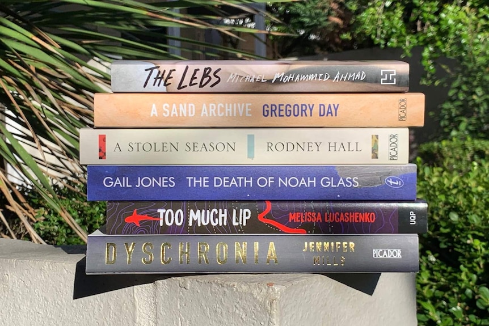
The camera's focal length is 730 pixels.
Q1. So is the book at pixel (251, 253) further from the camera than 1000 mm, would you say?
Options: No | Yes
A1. No

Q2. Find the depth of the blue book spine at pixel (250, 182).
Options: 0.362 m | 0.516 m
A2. 0.516 m

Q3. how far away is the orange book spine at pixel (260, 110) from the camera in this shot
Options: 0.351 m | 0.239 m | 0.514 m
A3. 0.514 m

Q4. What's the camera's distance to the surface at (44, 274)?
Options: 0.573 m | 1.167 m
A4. 0.573 m

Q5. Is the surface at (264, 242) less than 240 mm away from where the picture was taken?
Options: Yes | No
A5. No

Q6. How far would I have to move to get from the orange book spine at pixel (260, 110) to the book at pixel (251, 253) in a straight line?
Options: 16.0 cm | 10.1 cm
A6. 10.1 cm

